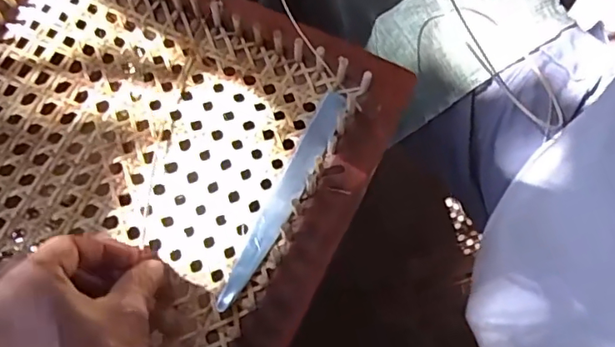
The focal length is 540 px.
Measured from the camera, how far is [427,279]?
85.4 cm

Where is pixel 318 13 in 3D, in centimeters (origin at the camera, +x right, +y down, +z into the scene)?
(1.4, -19.2, 64.3)

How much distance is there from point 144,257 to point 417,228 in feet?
2.114

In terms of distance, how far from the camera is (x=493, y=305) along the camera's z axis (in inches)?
15.28

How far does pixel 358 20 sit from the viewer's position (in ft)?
2.142

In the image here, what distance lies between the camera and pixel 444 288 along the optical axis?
846 mm

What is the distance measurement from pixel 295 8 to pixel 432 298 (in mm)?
487

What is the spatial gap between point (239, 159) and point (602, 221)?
0.214 m

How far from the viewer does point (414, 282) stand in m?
0.850

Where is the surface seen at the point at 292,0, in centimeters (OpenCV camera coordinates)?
(-1.8, -20.1, 62.1)

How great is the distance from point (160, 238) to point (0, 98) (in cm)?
14.3

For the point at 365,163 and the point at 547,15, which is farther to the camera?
the point at 547,15

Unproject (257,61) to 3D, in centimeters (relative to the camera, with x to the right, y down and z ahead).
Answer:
(-3.3, -7.4, 35.3)

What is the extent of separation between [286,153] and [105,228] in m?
0.118

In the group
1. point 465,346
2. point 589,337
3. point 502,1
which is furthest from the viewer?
point 465,346

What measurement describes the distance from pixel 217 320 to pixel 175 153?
0.106 metres

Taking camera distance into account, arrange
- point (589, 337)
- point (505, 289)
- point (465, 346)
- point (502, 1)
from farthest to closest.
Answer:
point (465, 346), point (502, 1), point (505, 289), point (589, 337)

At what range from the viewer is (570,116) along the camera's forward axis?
450 mm

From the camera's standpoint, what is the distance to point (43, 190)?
0.327 meters

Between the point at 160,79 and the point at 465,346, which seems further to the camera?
the point at 465,346

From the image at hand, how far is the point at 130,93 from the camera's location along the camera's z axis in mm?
345

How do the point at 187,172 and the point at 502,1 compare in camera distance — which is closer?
the point at 187,172

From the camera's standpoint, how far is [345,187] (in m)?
0.329
